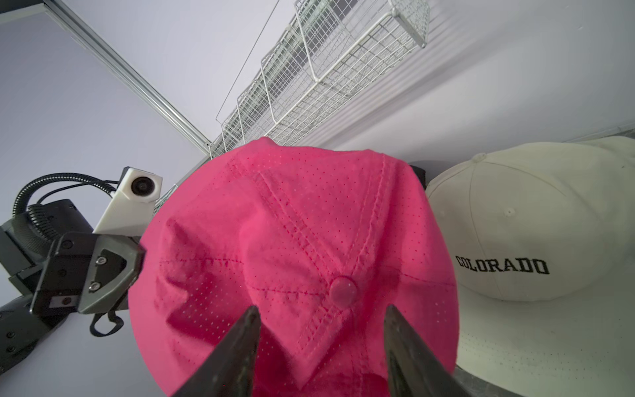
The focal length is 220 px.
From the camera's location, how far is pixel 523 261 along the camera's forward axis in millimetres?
211

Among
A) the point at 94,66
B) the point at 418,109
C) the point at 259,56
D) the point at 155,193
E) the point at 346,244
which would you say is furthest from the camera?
the point at 94,66

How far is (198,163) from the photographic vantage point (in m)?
0.789

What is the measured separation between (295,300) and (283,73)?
456 mm

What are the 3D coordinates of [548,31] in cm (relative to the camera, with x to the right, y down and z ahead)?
(28.3, -18.5, 27.3)

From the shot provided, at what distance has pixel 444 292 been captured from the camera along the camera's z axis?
4.66 inches

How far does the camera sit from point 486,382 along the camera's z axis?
0.228 meters

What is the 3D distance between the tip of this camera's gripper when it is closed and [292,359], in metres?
0.029

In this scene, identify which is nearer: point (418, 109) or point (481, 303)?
point (481, 303)

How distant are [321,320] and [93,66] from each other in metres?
0.942

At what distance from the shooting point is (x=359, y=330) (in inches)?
4.44

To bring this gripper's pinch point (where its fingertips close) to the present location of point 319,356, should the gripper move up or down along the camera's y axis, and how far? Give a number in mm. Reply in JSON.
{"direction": "down", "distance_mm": 21}

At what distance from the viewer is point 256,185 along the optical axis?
12.8 centimetres

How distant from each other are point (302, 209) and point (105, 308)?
19.3 cm

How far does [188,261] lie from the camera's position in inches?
5.16

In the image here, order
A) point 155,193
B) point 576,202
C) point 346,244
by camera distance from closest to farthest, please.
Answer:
point 346,244, point 576,202, point 155,193

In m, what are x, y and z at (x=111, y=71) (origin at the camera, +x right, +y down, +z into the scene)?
(-0.626, -0.342, 0.670)

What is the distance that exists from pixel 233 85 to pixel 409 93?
0.407 meters

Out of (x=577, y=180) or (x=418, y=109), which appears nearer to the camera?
(x=577, y=180)

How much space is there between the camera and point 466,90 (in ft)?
1.159

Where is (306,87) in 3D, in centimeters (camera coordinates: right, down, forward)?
(-2.8, -21.7, 49.2)

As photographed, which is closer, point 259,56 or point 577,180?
point 577,180

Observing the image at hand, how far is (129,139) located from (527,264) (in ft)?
3.062

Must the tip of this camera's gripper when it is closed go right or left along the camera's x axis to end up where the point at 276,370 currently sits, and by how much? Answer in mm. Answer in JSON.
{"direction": "left", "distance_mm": 21}

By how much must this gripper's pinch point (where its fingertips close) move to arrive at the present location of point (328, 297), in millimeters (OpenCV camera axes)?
(4, -3, 14)

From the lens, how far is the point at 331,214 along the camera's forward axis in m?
0.119

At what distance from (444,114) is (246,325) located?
1.414ft
